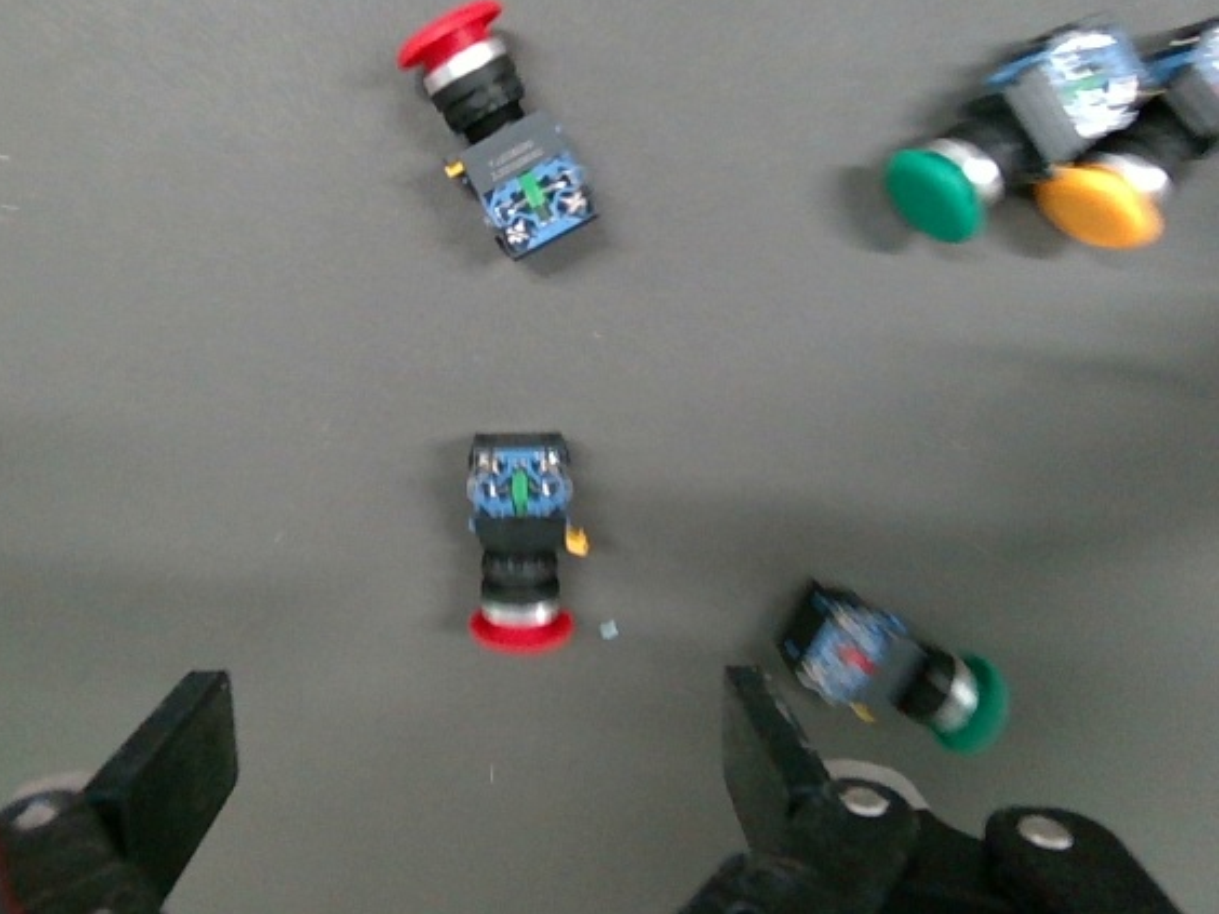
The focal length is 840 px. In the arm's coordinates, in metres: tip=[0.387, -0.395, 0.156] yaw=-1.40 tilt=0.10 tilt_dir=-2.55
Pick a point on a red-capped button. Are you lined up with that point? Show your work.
Red-capped button: at (521, 552)
Going straight down, the gripper lands at: (489, 516)
Offset right in the image ≈ 0.012 m
Offset up in the image ≈ -0.014 m
Image right, in the arm's axes = (cos(yaw), sin(yaw)) = (cos(-1.40), sin(-1.40)) = (0.170, -0.985)
Image up, in the arm's axes = (-sin(yaw), cos(yaw)) = (0.985, 0.170)
Move = offset right × image right + offset up × image up = 0.012 × (0.170, -0.985) + (-0.014) × (0.985, 0.170) = (-0.012, -0.014) m
Goal = tip + move = (0.387, -0.395) + (-0.012, -0.014) = (0.375, -0.409) m
Distance to move = √((-0.012)² + (-0.014)²) = 0.018 m
Lined up (within 0.02 m)? 0.018 < 0.02, so yes
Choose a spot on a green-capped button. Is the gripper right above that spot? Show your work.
Green-capped button: at (939, 195)
Going straight down, the gripper lands at: (489, 516)
Offset right in the image ≈ 0.159 m
Offset up in the image ≈ 0.108 m
Image right, in the arm's axes = (cos(yaw), sin(yaw)) = (cos(-1.40), sin(-1.40)) = (0.170, -0.985)
Image up, in the arm's axes = (-sin(yaw), cos(yaw)) = (0.985, 0.170)
Move = offset right × image right + offset up × image up = 0.159 × (0.170, -0.985) + 0.108 × (0.985, 0.170) = (0.133, -0.138) m
Goal = tip + move = (0.387, -0.395) + (0.133, -0.138) = (0.520, -0.533) m
Distance to move = √(0.133² + (-0.138)²) = 0.192 m
Lined up (within 0.02 m)? 0.192 ≥ 0.02, so no
